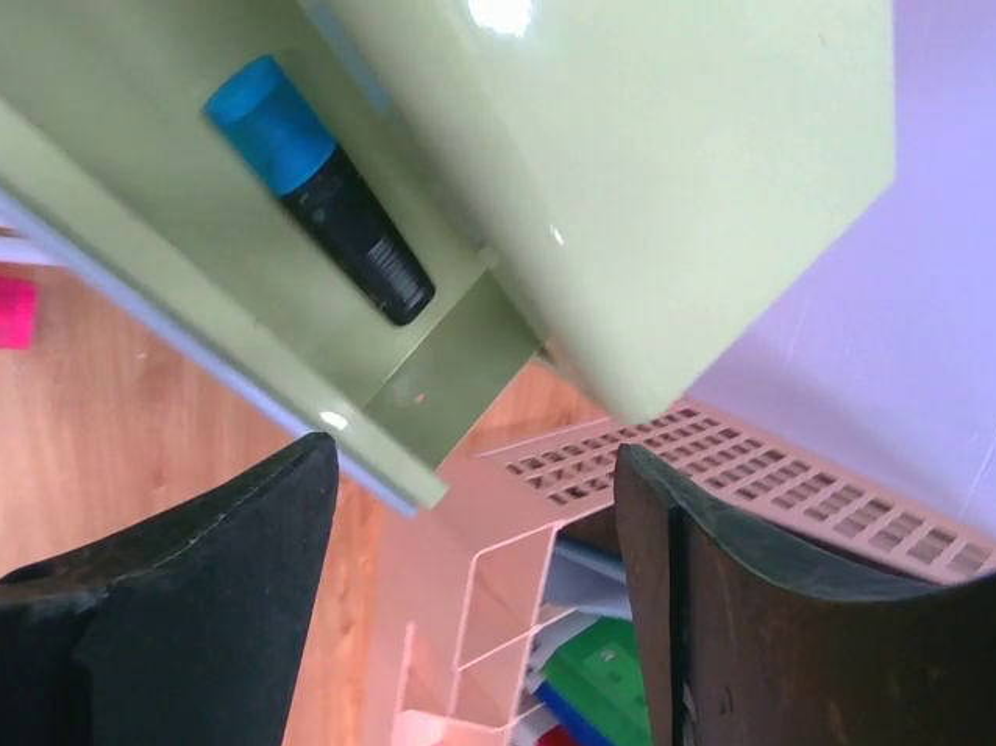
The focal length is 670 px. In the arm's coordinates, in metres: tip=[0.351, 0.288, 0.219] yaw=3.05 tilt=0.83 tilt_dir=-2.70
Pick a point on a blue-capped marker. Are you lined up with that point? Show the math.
Blue-capped marker: pixel (259, 110)
Spot straight below the gripper: (242, 306)
Error right in the picture ≈ 0.011 m
Error up in the picture ≈ 0.063 m
Picture right, in the arm's axes = (cos(yaw), sin(yaw)) = (cos(3.05), sin(3.05)) = (-0.996, 0.091)
Picture up, in the arm's axes = (-sin(yaw), cos(yaw)) = (-0.091, -0.996)
Move = error right × picture right + error up × picture up = 0.011 × (-0.996, 0.091) + 0.063 × (-0.091, -0.996) = (-0.017, -0.062) m
Goal = tip + move = (0.351, 0.288) + (-0.017, -0.062) = (0.334, 0.226) m
Distance to move = √((-0.017)² + (-0.062)²) = 0.064 m
Lined up (within 0.02 m)? 0.064 ≥ 0.02, so no
